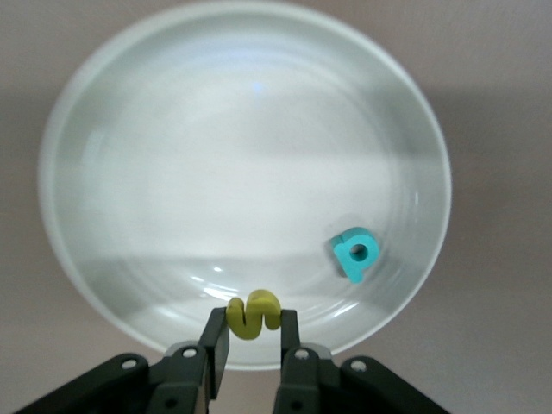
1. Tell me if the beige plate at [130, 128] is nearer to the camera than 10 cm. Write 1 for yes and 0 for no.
0
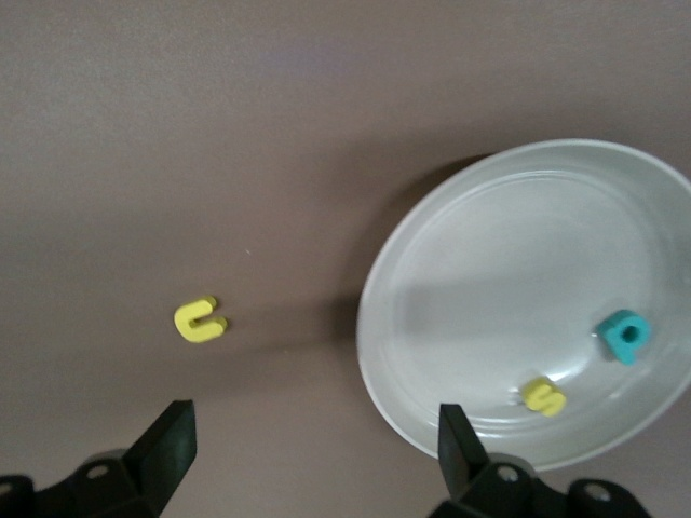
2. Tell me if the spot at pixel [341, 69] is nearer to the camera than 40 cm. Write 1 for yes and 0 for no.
1
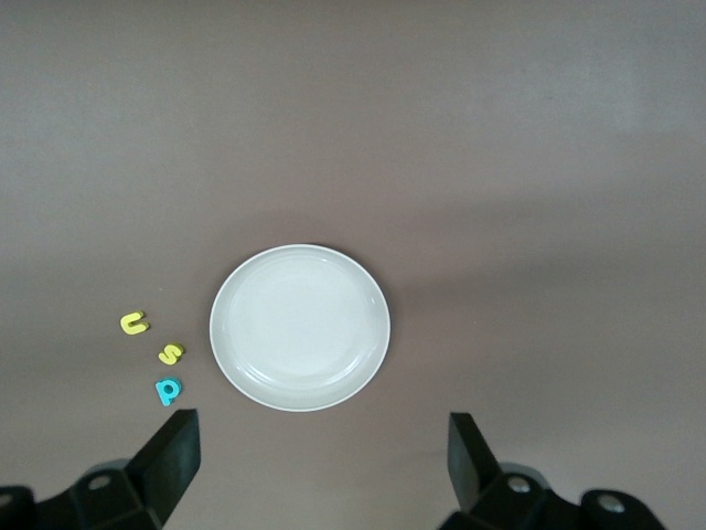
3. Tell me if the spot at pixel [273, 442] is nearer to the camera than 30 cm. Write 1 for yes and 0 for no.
0
